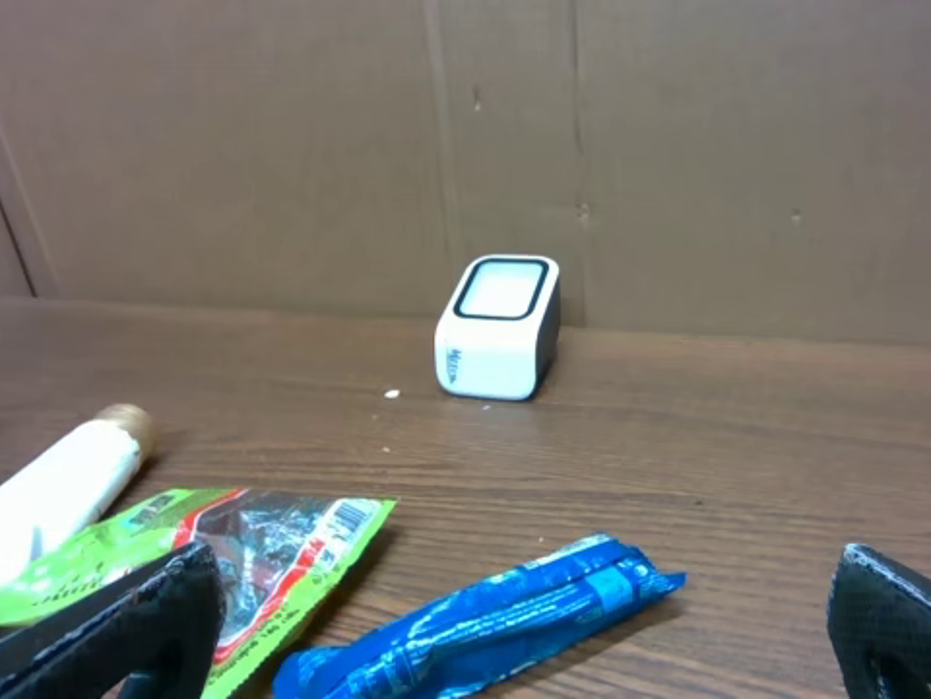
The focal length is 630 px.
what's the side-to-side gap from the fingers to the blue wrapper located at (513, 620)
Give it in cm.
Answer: Left 0.5 centimetres
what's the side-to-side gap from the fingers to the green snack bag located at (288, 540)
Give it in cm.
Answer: Left 13.1 centimetres
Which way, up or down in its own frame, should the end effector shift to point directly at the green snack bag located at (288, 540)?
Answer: Down
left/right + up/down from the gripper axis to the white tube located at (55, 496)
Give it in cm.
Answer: Left 29.4 centimetres, down 17.6 centimetres
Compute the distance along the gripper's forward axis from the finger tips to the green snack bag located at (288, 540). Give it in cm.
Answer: 19.9 centimetres
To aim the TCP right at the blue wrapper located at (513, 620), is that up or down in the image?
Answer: Down
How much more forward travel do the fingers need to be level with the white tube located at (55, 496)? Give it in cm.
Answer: 24.2 centimetres
